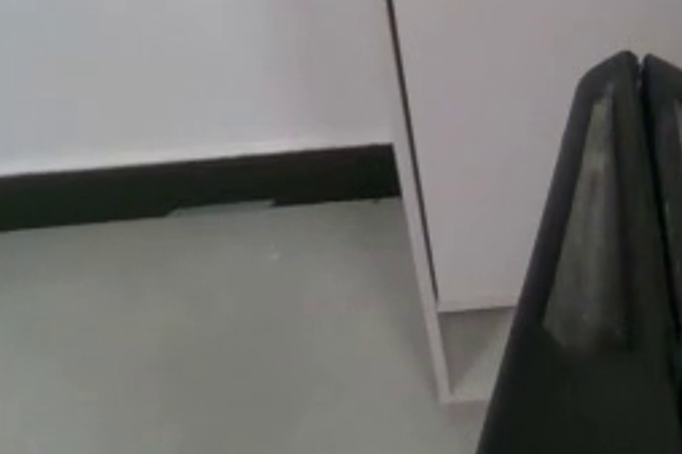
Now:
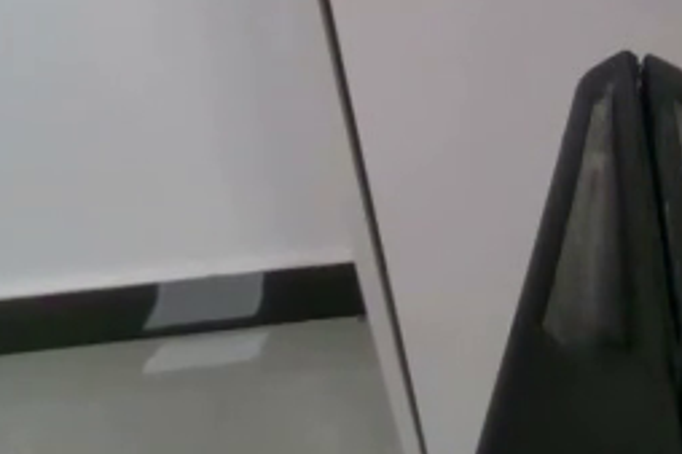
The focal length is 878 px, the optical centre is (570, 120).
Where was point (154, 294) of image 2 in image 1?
[202, 170]
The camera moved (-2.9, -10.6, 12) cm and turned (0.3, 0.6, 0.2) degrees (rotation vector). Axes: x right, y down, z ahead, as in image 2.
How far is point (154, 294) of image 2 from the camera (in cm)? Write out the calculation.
Same point in image 1: (202, 170)
Lens distortion: small
With the camera's turn undone = (202, 170) rotated by (-0.3, -0.6, -0.2) degrees = (191, 176)
Shift in y = 176 − 294 = -118 px
Pixels from centre = 176 − 120 = 56 px
Depth = (focal length × move down − pixels from centre × move ahead) ÷ shift = (878 × (-10.6) − 56 × 12) ÷ (-118) = (-9306.8 − 672) ÷ (-118) = -9978.8 ÷ (-118) = 84.6 cm
